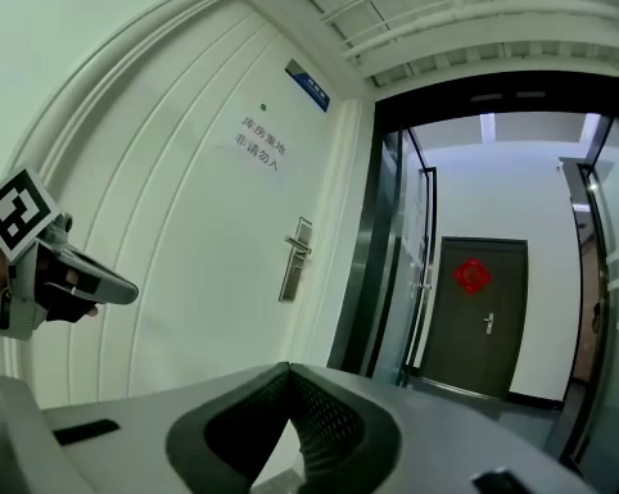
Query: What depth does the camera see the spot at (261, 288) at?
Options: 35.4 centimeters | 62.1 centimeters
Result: 62.1 centimeters
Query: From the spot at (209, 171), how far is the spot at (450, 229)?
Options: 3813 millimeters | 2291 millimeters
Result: 3813 millimeters
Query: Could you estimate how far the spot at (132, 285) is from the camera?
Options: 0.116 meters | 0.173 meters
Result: 0.173 meters
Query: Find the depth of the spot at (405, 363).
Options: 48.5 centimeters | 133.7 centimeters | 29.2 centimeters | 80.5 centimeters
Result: 133.7 centimeters
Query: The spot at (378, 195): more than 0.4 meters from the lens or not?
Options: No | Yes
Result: Yes
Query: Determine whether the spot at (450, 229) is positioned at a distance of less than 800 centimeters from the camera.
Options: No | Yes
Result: Yes
